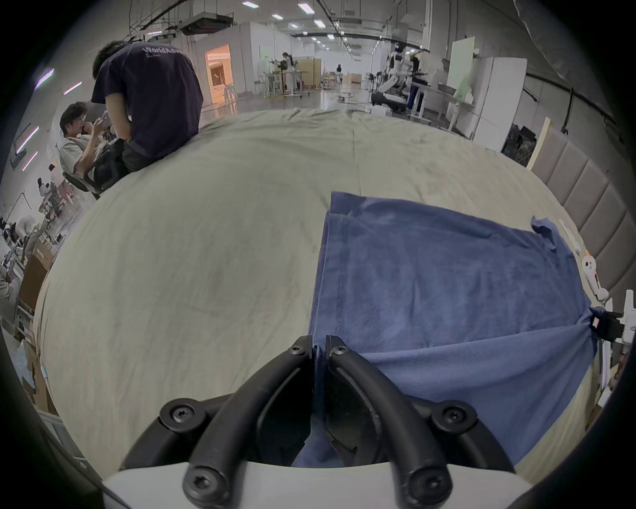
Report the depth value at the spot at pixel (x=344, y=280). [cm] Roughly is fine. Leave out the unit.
16
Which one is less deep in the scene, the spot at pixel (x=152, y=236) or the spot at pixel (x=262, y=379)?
spot at pixel (x=262, y=379)
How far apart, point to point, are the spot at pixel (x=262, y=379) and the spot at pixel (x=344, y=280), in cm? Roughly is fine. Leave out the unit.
11
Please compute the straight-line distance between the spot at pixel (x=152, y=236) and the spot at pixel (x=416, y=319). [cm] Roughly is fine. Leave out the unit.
33
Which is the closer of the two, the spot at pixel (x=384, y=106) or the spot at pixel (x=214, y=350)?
spot at pixel (x=214, y=350)
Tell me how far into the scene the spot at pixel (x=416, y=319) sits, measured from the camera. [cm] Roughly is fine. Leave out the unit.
13
